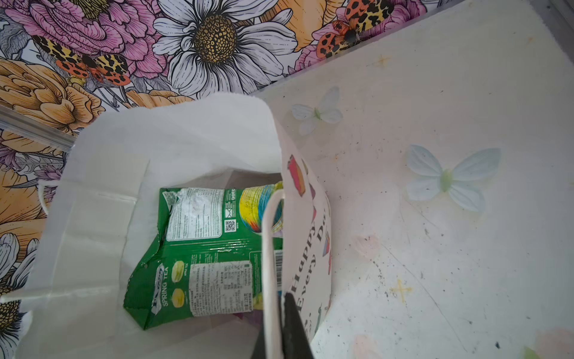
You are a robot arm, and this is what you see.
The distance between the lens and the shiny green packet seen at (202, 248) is 201mm.
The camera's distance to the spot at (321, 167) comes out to 367mm.
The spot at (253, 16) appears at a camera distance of 377mm.
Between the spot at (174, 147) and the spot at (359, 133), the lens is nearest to the spot at (174, 147).
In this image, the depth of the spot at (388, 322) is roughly 263mm.
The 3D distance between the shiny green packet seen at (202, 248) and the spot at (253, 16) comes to 402mm.
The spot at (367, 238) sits 301mm from the camera.
